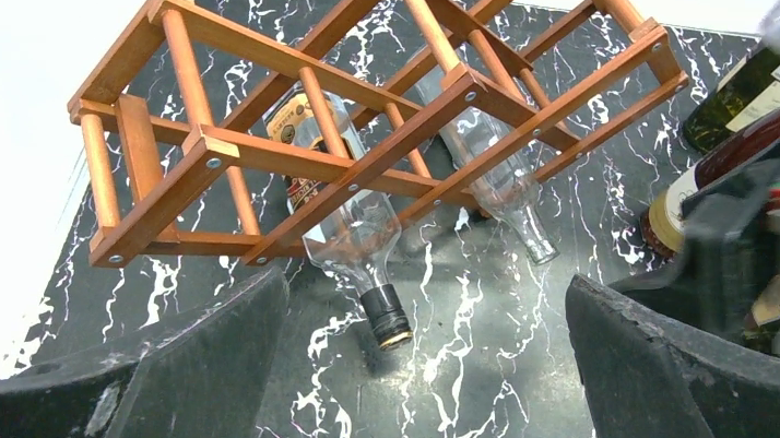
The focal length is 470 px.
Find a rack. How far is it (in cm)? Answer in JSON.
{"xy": [222, 149], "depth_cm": 24.7}
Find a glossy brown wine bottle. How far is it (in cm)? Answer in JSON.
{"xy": [662, 223], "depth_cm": 49.3}
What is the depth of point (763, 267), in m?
0.177
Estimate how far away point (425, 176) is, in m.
0.424
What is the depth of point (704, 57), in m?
0.685
